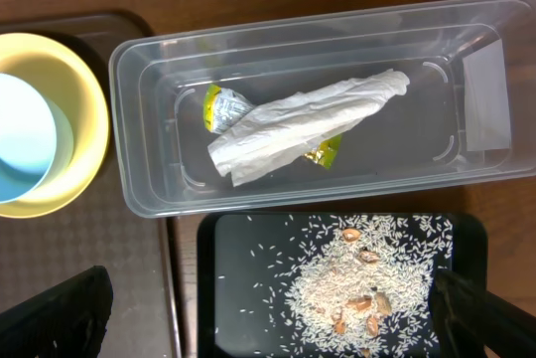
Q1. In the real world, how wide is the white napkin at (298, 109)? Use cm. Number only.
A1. 5.2

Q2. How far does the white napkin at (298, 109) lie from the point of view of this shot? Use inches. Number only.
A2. 11.8

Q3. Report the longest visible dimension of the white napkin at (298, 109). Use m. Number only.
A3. 0.198

